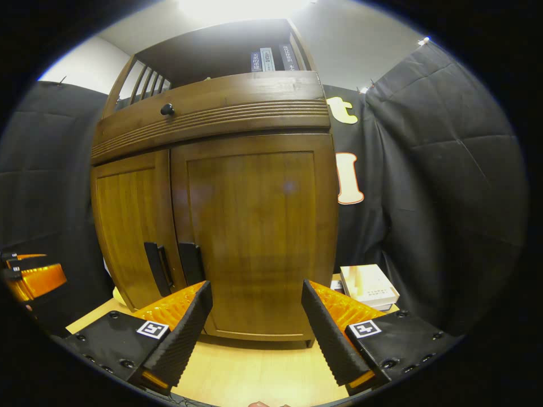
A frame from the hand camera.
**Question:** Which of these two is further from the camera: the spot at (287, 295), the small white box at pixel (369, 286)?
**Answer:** The small white box at pixel (369, 286)

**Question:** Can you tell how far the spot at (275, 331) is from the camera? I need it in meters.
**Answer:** 0.328 meters

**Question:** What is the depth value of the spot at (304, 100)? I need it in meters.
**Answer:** 0.258 meters

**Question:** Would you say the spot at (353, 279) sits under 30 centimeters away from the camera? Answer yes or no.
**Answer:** No

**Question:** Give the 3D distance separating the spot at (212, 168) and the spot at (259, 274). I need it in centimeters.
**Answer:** 22.3 centimeters

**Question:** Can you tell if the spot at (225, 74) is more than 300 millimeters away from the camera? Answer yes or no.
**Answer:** Yes

